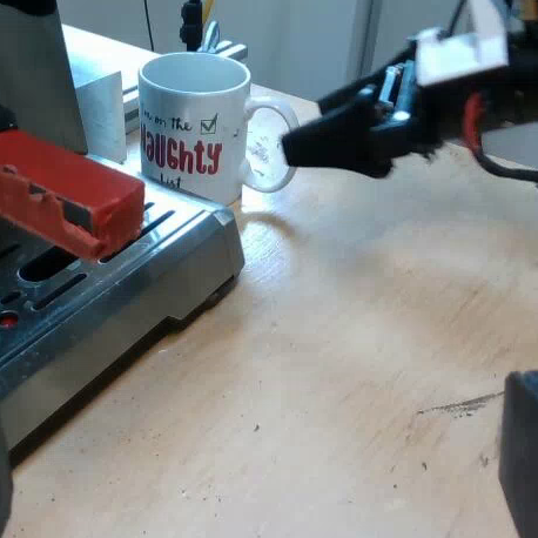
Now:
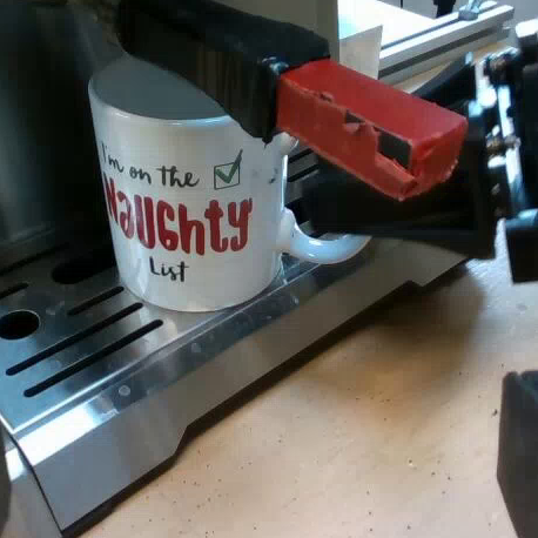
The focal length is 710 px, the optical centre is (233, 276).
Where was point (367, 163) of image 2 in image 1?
[57, 230]
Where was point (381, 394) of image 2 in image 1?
[152, 430]
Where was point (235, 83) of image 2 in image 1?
out of view
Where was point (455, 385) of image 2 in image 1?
[220, 409]
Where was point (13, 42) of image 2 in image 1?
out of view
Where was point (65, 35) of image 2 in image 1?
out of view
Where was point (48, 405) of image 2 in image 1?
out of view
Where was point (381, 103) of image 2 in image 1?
[64, 172]
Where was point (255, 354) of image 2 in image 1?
[15, 416]
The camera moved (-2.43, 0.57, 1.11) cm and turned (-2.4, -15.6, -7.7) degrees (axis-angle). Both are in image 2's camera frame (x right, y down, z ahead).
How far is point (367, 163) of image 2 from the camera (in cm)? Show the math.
In image 1: (57, 230)
Lens distortion: small
Corrected for the turn = (57, 230) rotated by (2.4, 15.6, 7.7) degrees = (262, 192)
Disparity in x = 262 - 367 = -105 px
Pixels from centre = 262 - 233 = 29 px
Depth = (focal length × move right - pixels from centre × move ahead) / disparity = (710 × (-2.43) - 29 × 1.11) / (-105) = (-1725.3 - 32.19) / (-105) = -1757.49 / (-105) = 16.7 cm
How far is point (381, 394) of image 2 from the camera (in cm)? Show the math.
In image 1: (152, 430)
Lens distortion: small
Corrected for the turn = (152, 430) rotated by (2.4, 15.6, 7.7) degrees = (328, 400)
Disparity in x = 328 - 381 = -53 px
Pixels from centre = 328 - 233 = 95 px
Depth = (focal length × move right - pixels from centre × move ahead) / disparity = (710 × (-2.43) - 95 × 1.11) / (-53) = (-1725.3 - 105.45) / (-53) = -1830.75 / (-53) = 34.5 cm
